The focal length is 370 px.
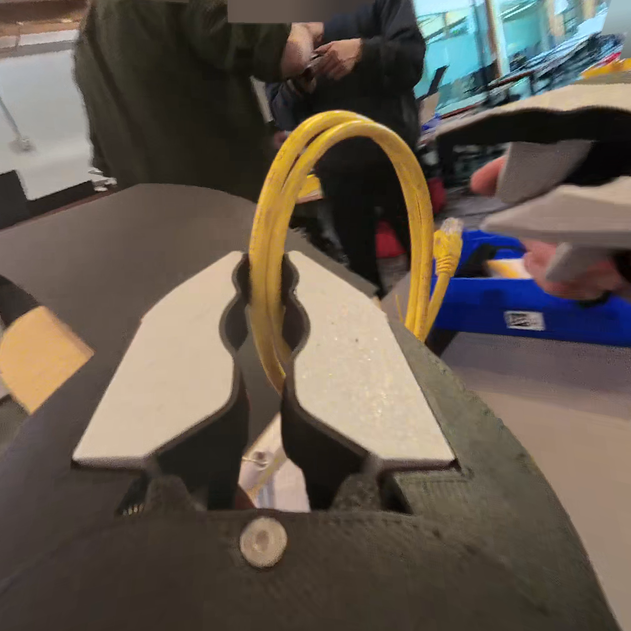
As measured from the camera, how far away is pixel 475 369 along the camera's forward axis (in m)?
0.552

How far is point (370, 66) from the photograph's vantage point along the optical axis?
1163 millimetres

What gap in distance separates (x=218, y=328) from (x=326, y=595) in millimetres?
57

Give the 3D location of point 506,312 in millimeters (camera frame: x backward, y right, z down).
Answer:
(-565, 261, -11)

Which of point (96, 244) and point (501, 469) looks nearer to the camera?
point (501, 469)

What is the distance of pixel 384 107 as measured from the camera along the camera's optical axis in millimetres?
1280

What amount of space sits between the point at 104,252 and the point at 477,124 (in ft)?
1.188

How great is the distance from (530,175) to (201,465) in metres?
0.212

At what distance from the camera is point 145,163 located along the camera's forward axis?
0.885m

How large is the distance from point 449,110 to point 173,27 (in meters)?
4.045

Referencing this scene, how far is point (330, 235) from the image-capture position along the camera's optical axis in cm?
312.8

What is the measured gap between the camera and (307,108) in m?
1.319

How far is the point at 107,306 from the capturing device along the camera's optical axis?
31.2 cm

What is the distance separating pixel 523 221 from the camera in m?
0.144

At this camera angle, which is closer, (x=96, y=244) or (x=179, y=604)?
(x=179, y=604)

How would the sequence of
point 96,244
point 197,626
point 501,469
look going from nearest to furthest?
point 197,626 → point 501,469 → point 96,244

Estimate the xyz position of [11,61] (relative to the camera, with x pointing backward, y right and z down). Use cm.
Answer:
(-311.0, -308.2, -257.8)

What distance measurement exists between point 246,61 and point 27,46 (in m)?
4.161

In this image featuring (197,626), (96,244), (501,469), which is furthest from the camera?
(96,244)

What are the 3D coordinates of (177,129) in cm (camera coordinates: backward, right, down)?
(-84.5, -35.1, -47.0)

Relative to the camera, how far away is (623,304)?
47.5cm

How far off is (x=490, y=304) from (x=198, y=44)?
2.659 feet
